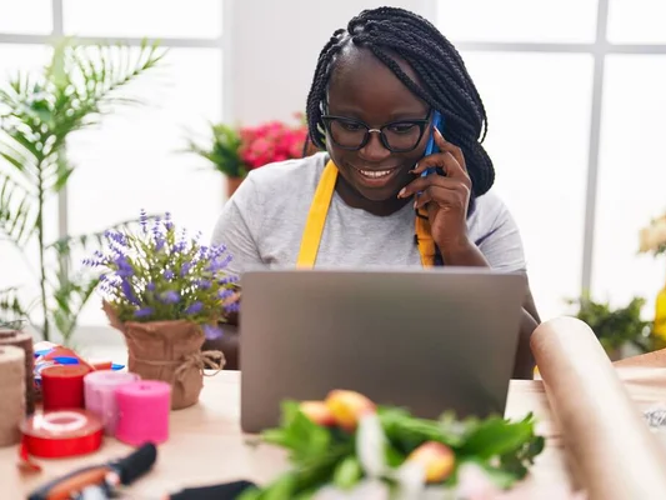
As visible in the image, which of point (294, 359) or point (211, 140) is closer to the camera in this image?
point (294, 359)

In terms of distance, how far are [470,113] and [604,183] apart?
2011mm

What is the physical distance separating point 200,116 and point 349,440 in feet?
9.75

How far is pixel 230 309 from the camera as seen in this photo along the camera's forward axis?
107 centimetres

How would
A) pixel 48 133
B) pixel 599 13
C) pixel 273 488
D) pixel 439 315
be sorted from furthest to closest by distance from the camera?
pixel 599 13
pixel 48 133
pixel 439 315
pixel 273 488

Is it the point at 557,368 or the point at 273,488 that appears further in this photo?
the point at 557,368

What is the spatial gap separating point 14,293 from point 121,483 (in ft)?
9.20

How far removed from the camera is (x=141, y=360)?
3.37ft

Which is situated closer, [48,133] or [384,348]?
[384,348]

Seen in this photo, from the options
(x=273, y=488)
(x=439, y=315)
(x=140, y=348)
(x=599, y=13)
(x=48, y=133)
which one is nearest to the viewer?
(x=273, y=488)

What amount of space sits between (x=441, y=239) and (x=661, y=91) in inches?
87.4

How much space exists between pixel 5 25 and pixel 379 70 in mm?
2485

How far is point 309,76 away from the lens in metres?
3.22

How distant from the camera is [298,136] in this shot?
2862 mm

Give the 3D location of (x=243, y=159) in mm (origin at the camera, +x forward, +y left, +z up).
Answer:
(2928, 316, 319)

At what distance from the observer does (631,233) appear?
3.42 meters

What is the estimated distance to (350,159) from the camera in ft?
4.93

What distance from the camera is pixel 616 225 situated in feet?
11.2

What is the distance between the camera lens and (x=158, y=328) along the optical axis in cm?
100

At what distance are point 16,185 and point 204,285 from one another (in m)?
2.04

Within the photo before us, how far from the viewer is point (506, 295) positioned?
857 millimetres

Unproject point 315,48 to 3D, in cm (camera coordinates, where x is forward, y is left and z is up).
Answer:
(320, 7, 78)

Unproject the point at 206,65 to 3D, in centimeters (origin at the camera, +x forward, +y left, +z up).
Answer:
(341, 52, 75)
